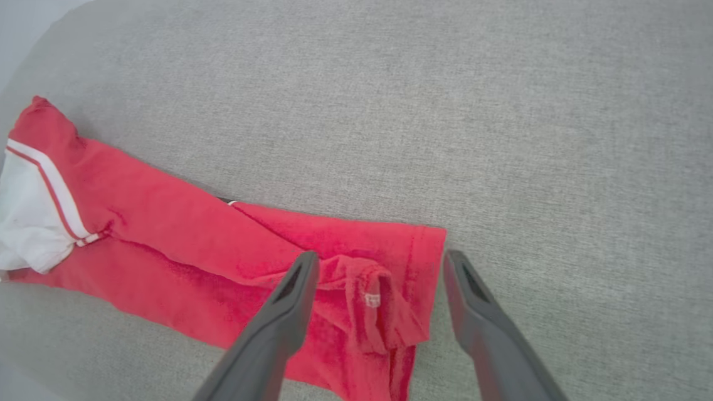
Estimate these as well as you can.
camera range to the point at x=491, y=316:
3.0 inches
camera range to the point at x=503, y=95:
8.3 inches
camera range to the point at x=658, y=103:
7.2 inches
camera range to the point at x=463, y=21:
10.0 inches
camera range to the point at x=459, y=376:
6.2 inches
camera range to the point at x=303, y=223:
7.9 inches
